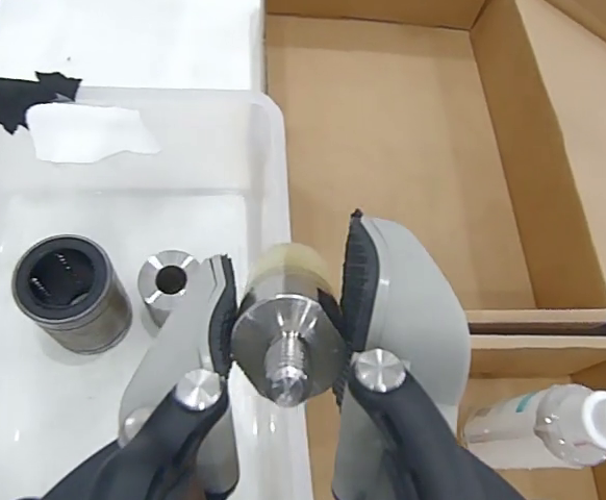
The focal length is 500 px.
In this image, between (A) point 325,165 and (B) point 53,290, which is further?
(A) point 325,165

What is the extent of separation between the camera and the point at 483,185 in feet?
1.339

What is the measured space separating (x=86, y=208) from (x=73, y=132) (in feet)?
0.220

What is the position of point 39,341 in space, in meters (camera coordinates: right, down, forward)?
(-0.169, 0.059, 0.316)

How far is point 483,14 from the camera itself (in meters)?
0.463

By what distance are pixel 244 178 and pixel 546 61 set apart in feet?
0.848

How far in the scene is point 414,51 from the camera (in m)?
0.462

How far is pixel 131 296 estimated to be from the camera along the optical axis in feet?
1.101

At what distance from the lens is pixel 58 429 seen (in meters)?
0.296

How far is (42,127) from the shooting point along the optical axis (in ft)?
0.985

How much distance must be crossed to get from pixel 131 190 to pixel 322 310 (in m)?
0.292

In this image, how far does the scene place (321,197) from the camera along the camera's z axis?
1.257ft

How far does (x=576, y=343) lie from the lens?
0.936 feet

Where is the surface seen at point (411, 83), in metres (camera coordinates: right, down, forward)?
(0.095, -0.147, 0.445)

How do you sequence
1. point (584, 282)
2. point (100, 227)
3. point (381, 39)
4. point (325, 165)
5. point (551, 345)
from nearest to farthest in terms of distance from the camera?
1. point (551, 345)
2. point (584, 282)
3. point (100, 227)
4. point (325, 165)
5. point (381, 39)

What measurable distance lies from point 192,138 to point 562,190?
0.853 feet

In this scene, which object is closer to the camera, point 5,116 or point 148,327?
point 5,116

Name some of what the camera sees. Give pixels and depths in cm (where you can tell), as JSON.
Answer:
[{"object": "short metal stud", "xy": [282, 331], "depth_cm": 10.8}, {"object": "clear plastic bin", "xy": [1, 408]}, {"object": "black ring-shaped bearing", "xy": [73, 293]}, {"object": "small clear spray bottle", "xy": [563, 424]}, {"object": "smaller silver sleeve", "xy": [167, 286], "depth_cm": 29.9}]
